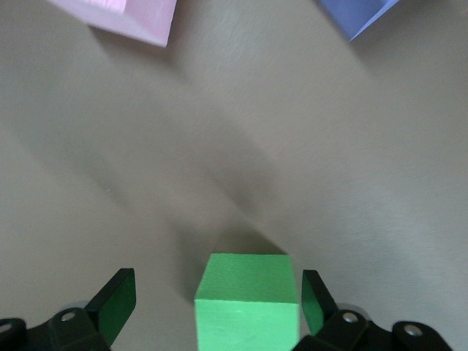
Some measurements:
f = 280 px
[request] If the arm is centered on the pink block at 142,20 and needs to be centered on the green block at 246,297, does it move right or left in the camera view?
A) right
B) left
[reply] A)
[request] If this photo were mirrored left-to-right, would the pink block at 142,20 then appear to the left of the green block at 246,297?
A) no
B) yes
[reply] A)
